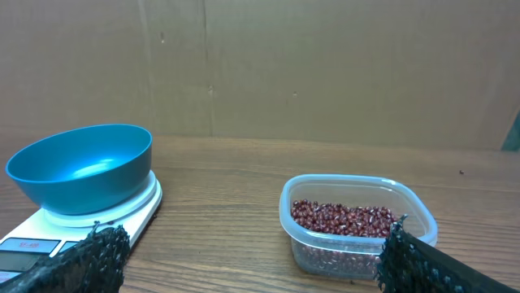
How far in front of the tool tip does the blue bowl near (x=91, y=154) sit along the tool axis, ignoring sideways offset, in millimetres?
300 millimetres
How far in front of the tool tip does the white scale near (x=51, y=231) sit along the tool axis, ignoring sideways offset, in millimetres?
174 millimetres
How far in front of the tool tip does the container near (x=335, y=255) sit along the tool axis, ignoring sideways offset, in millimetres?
120 millimetres
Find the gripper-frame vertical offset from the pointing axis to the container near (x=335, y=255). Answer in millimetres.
137 millimetres down
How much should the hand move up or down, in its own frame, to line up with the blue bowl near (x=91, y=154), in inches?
4.5 inches down
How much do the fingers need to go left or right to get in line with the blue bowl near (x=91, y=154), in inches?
10.5 inches left
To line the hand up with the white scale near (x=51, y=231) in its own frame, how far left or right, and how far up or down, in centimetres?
25.4 centimetres left / 15.8 centimetres down
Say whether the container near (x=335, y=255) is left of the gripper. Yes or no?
no
